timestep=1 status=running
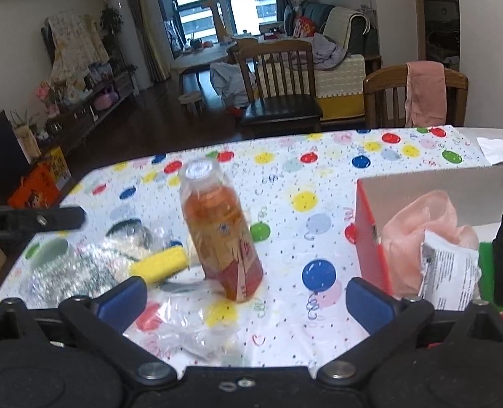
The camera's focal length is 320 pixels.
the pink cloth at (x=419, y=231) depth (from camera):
31.0 centimetres
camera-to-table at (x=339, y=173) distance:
55.4 centimetres
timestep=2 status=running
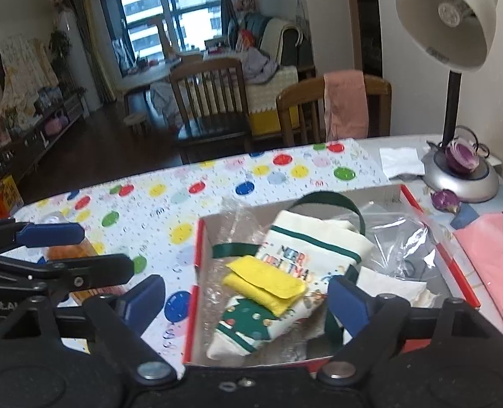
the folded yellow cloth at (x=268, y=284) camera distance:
27.8 centimetres
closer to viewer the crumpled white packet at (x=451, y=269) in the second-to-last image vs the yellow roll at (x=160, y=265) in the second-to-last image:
the crumpled white packet
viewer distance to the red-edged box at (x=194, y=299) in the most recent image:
29.3 centimetres
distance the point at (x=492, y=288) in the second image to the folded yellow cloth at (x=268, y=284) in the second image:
31.1 centimetres
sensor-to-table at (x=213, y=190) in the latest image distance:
62.4 centimetres
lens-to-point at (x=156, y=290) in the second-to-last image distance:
40.7 centimetres
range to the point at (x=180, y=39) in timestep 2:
417.5 centimetres
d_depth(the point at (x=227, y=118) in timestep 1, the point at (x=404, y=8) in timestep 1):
120.0 centimetres
